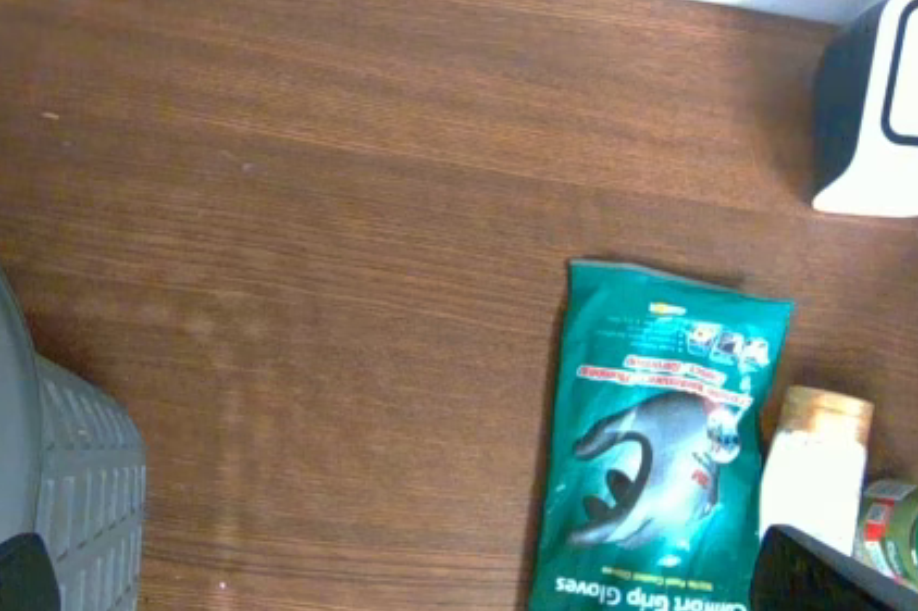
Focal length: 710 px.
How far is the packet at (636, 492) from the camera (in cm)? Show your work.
Actual size ≈ 12.4 cm
Edges: (550, 484), (755, 505)
Size in the image = √((755 − 550)² + (505 − 484)²) = 206 px
Depth = focal length × actual size / size in the image = 710 × 12.4 / 206 = 42.7 cm
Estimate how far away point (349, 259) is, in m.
0.450
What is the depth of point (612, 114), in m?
0.480
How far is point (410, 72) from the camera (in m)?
0.473
